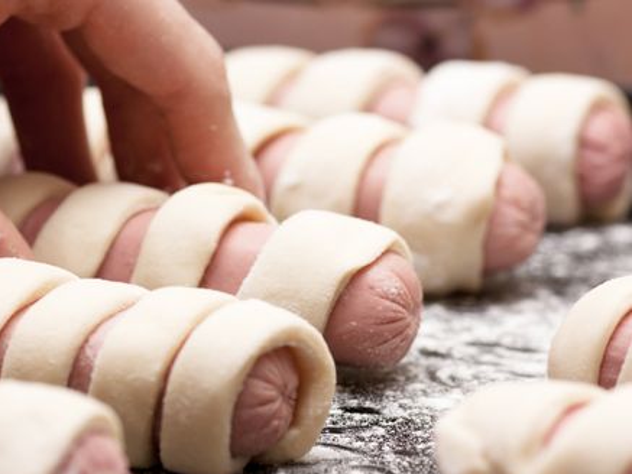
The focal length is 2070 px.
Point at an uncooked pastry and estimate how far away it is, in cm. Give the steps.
Location: (230, 370)
Edge pixels: (162, 461), (308, 325)
Size in pixels = √((308 − 162)² + (461 − 325)²) = 200 px
True size ≈ 3.6 cm
Distance from the camera = focal length × true size / size in pixels = 2070 × 3.6 / 200 = 37.3 cm
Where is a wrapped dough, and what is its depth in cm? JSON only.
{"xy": [198, 237], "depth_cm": 44.8}
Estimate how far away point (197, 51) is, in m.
0.483
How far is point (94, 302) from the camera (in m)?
0.390
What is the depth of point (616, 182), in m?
0.600
